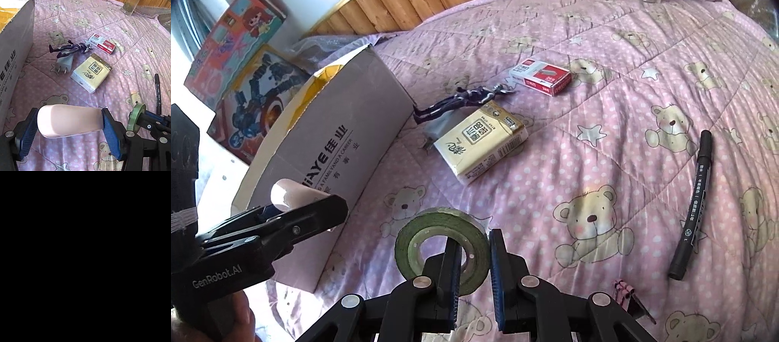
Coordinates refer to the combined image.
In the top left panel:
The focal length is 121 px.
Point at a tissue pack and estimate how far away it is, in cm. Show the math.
Pixel: (91, 73)
Edge pixels: (81, 64), (102, 81)
Apparent size = √((102 - 81)² + (81 - 64)²) = 27 px
Real size ≈ 5.3 cm
Distance from the camera = focal length × real size / apparent size = 121 × 5.3 / 27 = 23.8 cm
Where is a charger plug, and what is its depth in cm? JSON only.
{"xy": [64, 64], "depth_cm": 23.5}
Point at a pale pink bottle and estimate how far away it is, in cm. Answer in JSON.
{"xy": [66, 128], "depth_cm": 7.7}
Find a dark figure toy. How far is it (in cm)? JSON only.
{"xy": [70, 48], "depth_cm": 25.7}
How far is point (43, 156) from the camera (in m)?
0.156
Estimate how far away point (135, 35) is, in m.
0.405
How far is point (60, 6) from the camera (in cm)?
40.1
